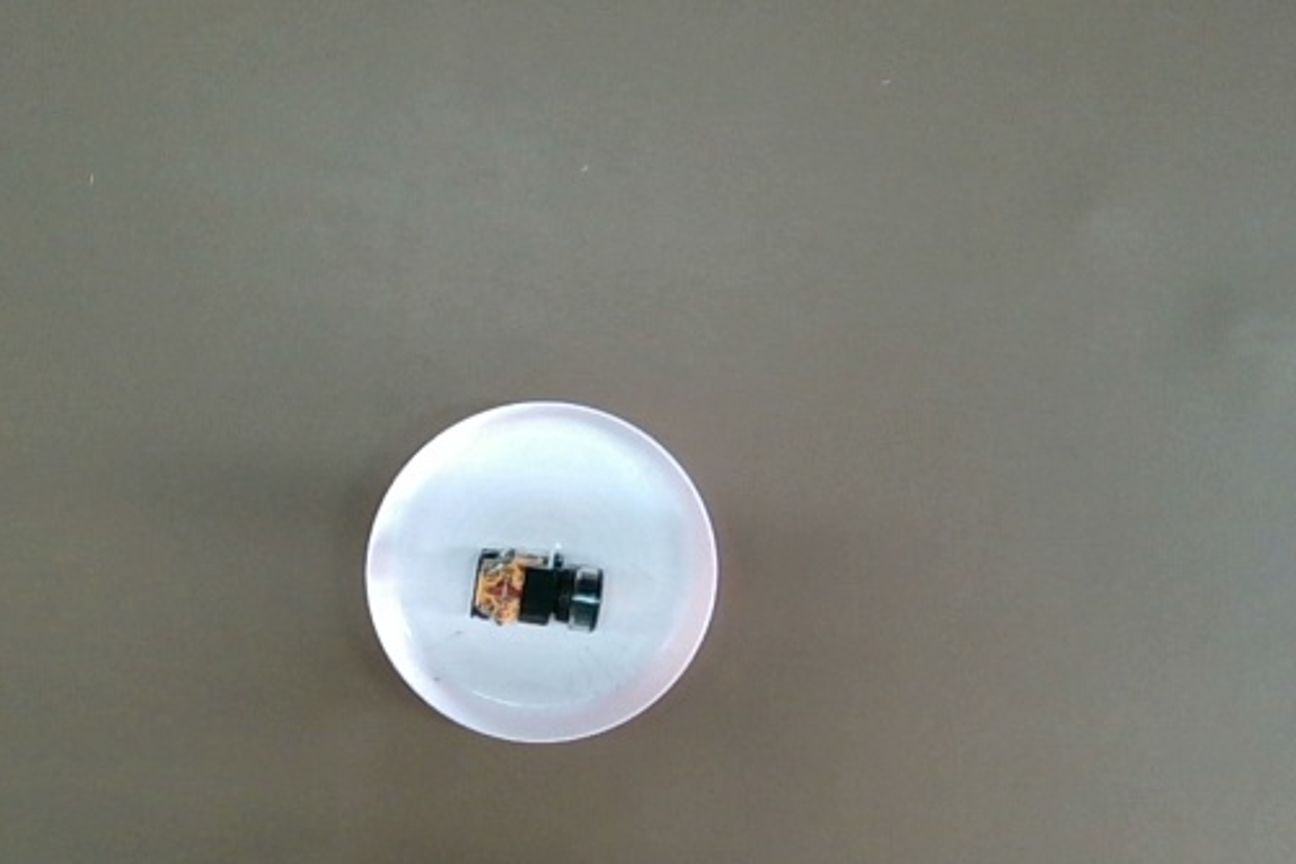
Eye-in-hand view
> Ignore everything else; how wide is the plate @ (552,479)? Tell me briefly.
18.4cm
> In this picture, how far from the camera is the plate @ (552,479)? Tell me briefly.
Estimated at 52.7cm.
